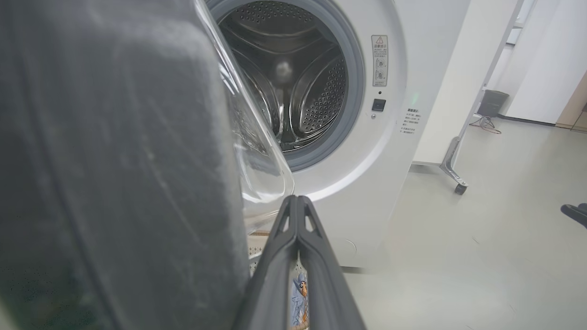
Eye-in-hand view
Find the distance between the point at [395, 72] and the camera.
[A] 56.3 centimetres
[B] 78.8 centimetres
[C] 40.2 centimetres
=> C
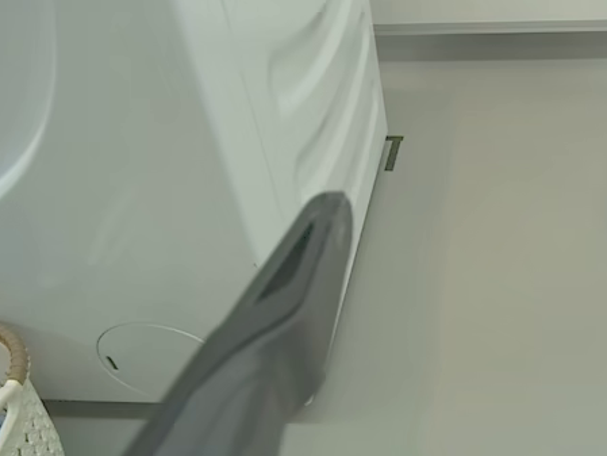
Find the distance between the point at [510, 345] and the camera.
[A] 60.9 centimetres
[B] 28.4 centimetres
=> A
